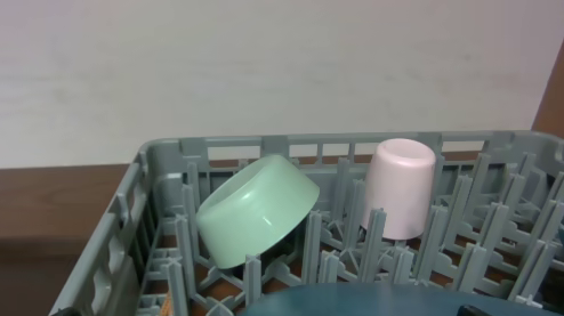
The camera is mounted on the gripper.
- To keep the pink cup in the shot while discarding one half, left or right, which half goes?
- left
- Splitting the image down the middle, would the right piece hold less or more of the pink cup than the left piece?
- more
